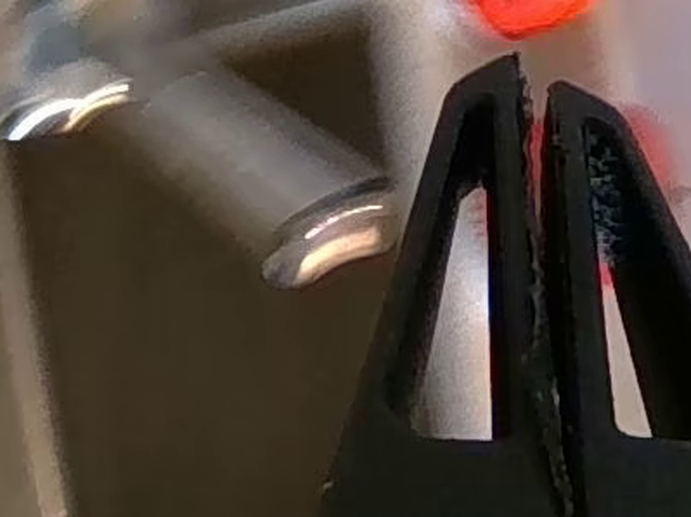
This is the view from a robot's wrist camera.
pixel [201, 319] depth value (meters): 0.509
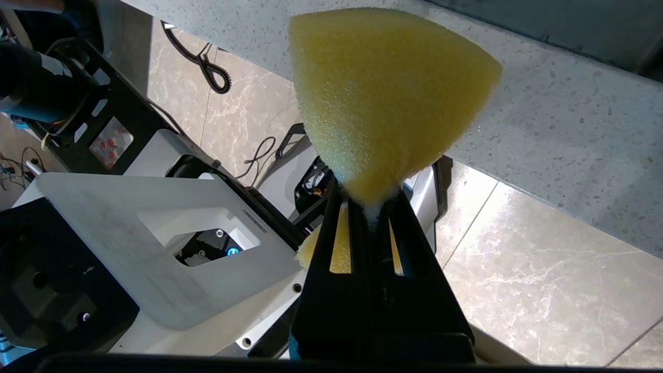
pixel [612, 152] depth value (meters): 0.238
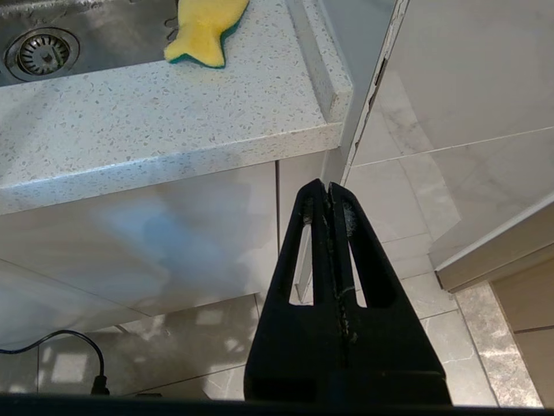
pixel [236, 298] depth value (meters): 1.031
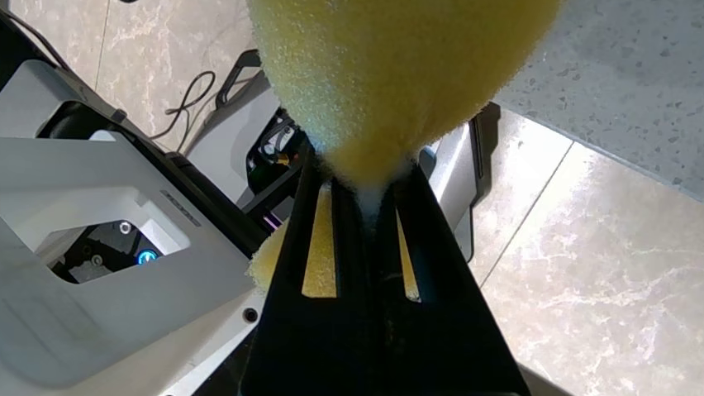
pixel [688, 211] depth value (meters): 1.114
